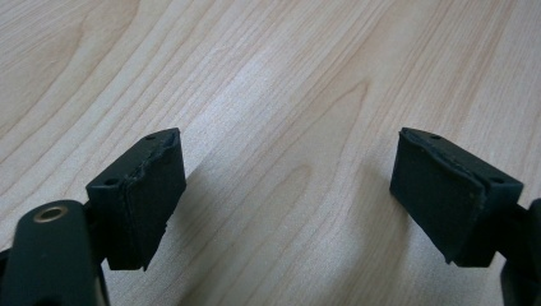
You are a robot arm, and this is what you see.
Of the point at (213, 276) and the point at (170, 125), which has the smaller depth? The point at (213, 276)
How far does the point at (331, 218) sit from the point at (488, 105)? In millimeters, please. 86 millimetres
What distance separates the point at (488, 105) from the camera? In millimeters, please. 117 millimetres
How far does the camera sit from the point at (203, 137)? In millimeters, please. 109 millimetres
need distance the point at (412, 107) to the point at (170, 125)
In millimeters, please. 101 millimetres
